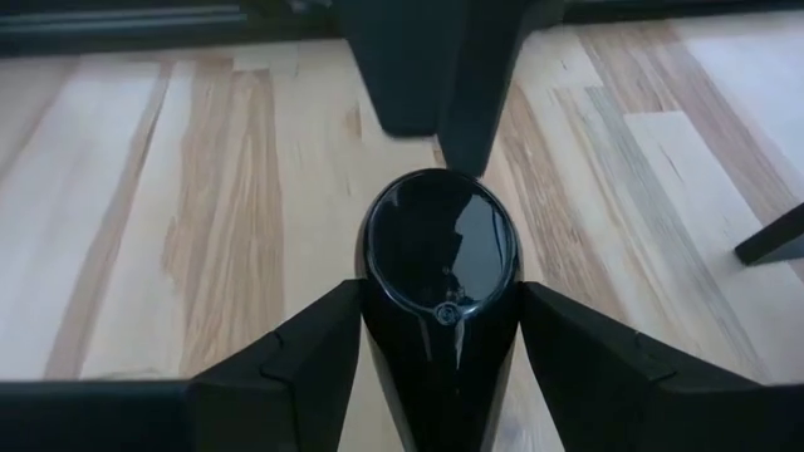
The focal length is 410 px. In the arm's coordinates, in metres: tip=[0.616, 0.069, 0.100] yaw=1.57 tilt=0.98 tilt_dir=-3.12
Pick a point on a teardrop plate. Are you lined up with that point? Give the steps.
Teardrop plate: pixel (439, 271)
Going straight down, the gripper lands at: (442, 295)
Offset right in the image ≈ -0.001 m
Offset up in the image ≈ 0.000 m
Image right, in the arm's axes = (cos(yaw), sin(yaw)) = (cos(1.57), sin(1.57)) = (0.001, 1.000)
Image up, in the arm's axes = (-sin(yaw), cos(yaw)) = (-1.000, 0.001)
Move = offset right × image right + offset up × image up = -0.001 × (0.001, 1.000) + 0.000 × (-1.000, 0.001) = (0.000, -0.001) m
Goal = tip + move = (0.616, 0.069) + (0.000, -0.001) = (0.616, 0.068) m
Distance to move = √(0.000² + (-0.001)²) = 0.001 m
Lined up (within 0.02 m)? 0.001 < 0.02, so yes
